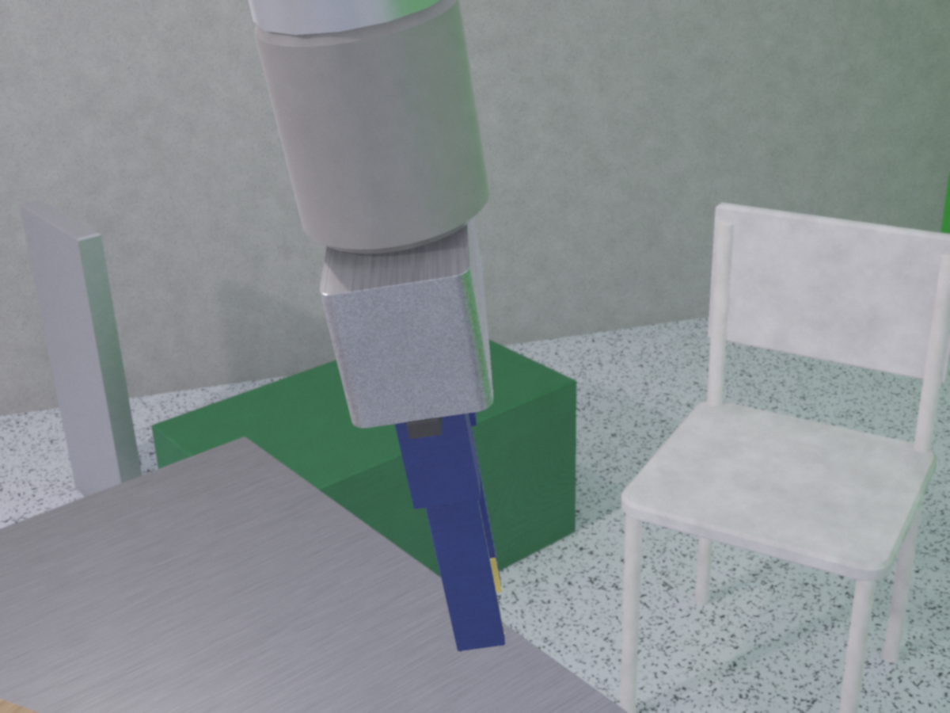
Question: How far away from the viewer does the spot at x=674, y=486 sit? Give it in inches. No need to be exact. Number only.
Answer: 80

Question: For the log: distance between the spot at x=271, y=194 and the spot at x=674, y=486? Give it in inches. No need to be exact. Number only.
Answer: 65

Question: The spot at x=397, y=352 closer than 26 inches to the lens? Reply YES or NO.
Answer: YES.

